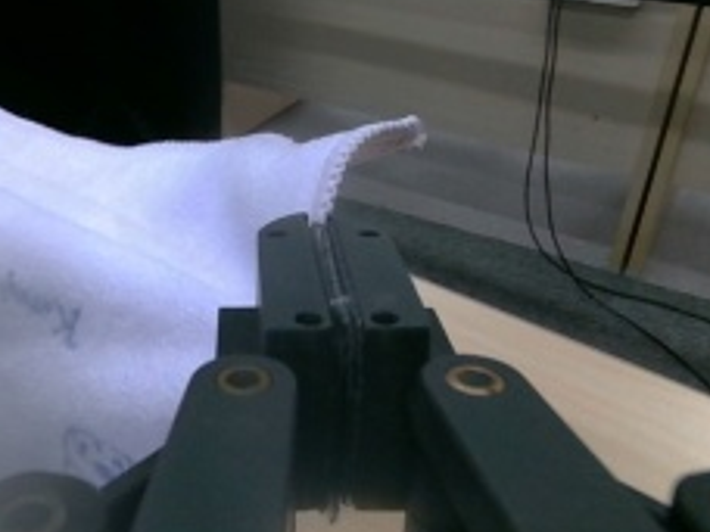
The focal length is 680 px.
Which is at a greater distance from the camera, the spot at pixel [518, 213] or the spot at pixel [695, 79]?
the spot at pixel [518, 213]
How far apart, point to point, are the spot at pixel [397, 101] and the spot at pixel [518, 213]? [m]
0.40 m
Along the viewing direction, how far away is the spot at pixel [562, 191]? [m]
1.66 m
